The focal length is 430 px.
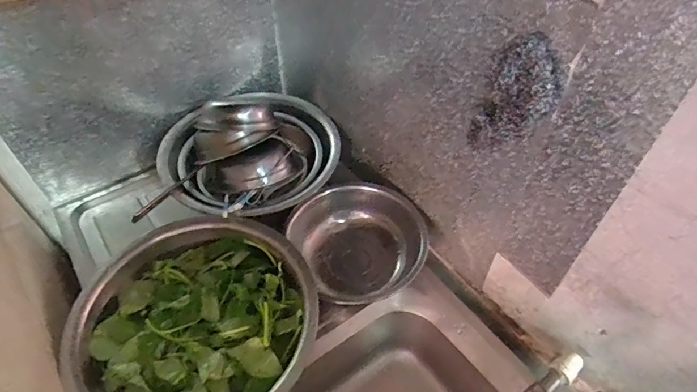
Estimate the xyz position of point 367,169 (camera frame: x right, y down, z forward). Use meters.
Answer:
(0.038, -0.052, 0.864)

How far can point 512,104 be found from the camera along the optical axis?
464mm

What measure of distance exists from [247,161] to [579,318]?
61.4 cm

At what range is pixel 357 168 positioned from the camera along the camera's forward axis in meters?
0.90

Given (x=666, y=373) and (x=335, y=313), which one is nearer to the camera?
(x=666, y=373)

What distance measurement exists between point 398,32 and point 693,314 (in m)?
0.48

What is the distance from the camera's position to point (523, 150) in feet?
1.68

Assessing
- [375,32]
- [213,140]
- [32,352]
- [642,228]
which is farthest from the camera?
[213,140]

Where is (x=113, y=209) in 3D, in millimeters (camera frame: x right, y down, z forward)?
(-478, 27, 882)

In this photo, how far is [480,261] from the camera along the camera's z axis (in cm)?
68.7

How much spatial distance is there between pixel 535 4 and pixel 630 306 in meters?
0.34

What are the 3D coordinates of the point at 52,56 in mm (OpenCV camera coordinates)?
(-492, -231, 720)

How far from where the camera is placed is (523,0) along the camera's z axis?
0.43 meters

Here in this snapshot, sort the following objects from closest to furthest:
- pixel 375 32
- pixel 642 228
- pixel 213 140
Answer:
pixel 642 228 → pixel 375 32 → pixel 213 140

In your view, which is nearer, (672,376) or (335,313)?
(672,376)

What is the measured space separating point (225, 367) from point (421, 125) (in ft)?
1.46

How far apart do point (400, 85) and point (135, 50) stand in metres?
0.50

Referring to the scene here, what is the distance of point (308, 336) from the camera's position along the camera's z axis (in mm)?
596

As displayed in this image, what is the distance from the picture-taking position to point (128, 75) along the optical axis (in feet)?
2.67

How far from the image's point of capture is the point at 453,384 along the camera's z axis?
766 mm

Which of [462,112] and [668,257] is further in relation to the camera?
[462,112]

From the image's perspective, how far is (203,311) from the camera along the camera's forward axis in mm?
638

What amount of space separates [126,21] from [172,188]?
301 millimetres
